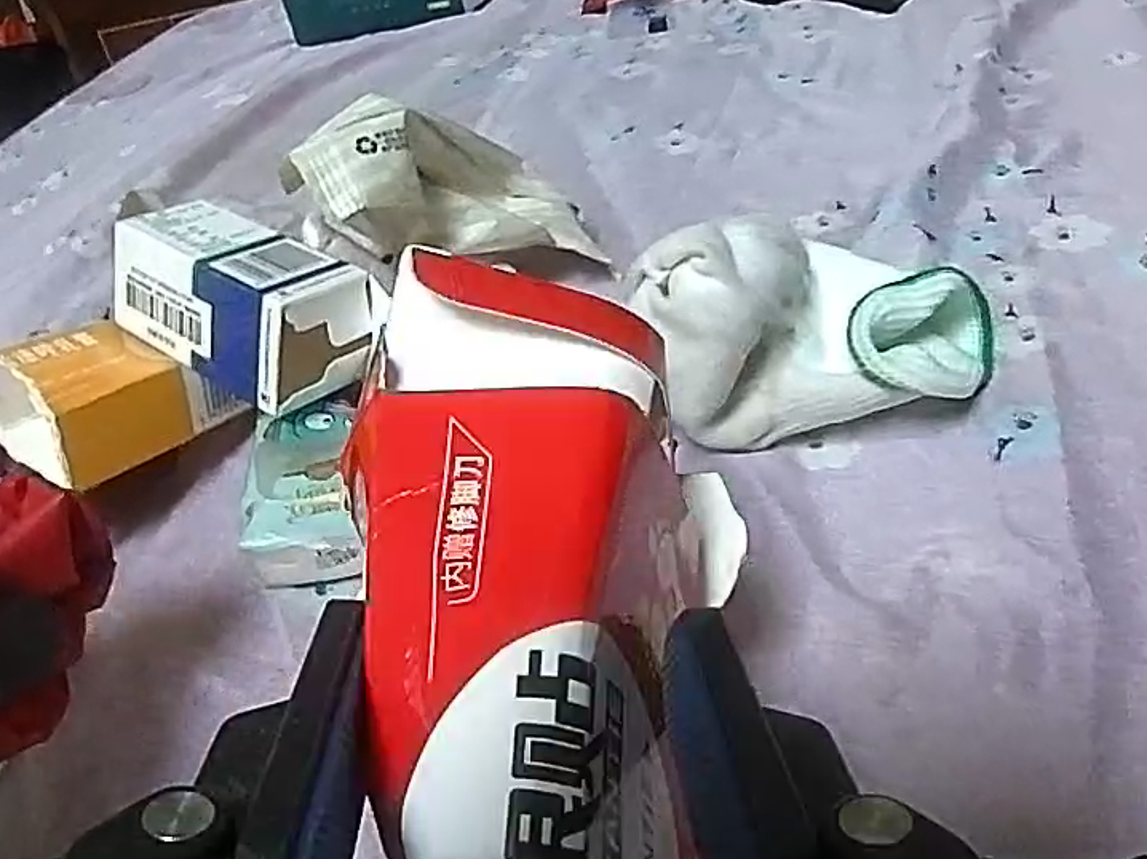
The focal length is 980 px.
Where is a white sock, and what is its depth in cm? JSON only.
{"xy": [785, 334], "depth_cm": 23.1}
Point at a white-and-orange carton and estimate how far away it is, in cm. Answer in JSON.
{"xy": [535, 543], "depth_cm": 11.2}
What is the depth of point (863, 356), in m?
0.215
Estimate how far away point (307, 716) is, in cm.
9.7
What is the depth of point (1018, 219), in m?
0.296
